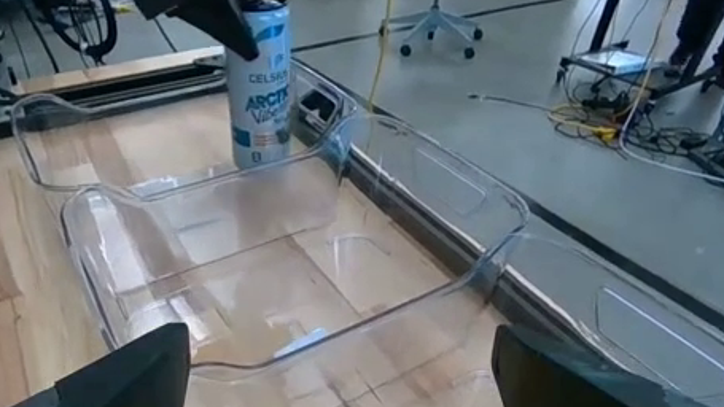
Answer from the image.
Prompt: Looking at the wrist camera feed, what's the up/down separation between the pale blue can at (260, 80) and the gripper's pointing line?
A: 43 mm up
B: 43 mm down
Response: A: 43 mm up

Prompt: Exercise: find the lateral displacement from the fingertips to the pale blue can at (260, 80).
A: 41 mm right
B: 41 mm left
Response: B: 41 mm left

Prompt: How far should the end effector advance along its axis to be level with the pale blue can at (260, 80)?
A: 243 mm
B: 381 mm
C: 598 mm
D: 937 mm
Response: B: 381 mm

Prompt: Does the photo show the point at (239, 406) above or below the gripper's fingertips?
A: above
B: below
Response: B: below

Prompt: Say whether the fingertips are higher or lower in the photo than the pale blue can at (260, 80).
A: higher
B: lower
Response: B: lower

